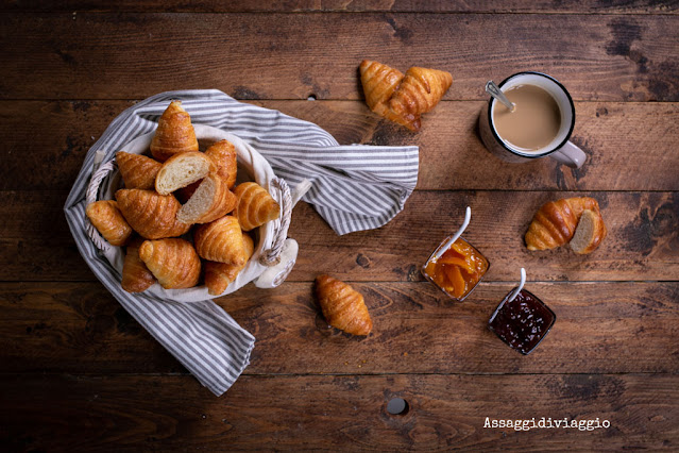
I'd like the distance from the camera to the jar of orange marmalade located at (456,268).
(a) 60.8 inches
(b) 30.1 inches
(b) 30.1 inches
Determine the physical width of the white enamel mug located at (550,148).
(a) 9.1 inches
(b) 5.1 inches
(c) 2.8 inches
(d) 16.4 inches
(b) 5.1 inches
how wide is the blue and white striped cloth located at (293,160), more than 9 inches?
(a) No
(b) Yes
(b) Yes
